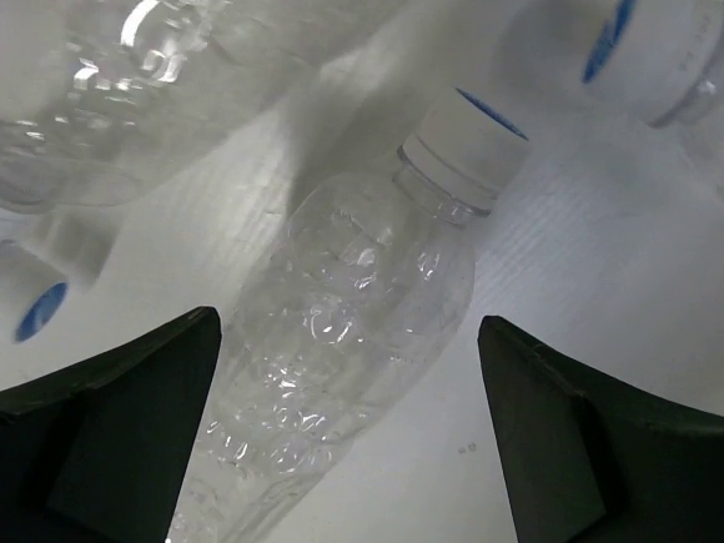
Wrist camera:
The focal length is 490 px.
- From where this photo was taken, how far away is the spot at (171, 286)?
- 203 millimeters
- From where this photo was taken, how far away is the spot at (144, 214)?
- 190 millimeters
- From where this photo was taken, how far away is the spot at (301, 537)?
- 264 millimeters
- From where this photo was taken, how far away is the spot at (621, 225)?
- 174 millimeters
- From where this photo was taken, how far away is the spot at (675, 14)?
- 115 millimeters
